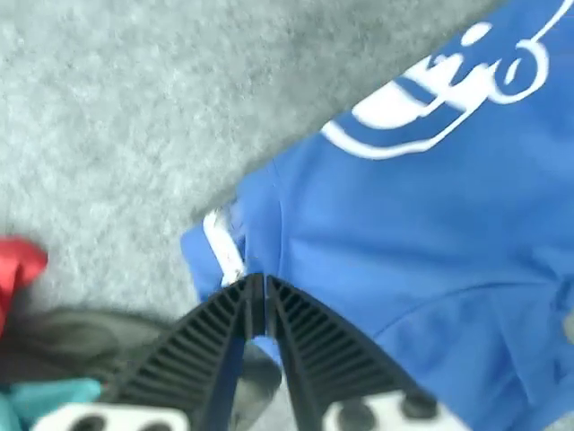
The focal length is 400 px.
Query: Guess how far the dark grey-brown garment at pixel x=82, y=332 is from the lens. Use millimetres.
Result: That's 240 millimetres.
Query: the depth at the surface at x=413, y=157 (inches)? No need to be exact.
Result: I'd say 8 inches.
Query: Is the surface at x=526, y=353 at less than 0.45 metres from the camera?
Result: yes
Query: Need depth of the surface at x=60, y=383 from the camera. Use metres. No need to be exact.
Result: Close to 0.23 metres.
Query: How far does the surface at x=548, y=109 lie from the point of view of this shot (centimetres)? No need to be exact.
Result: I'd estimate 20 centimetres.
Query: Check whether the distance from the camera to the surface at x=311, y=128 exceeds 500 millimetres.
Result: no
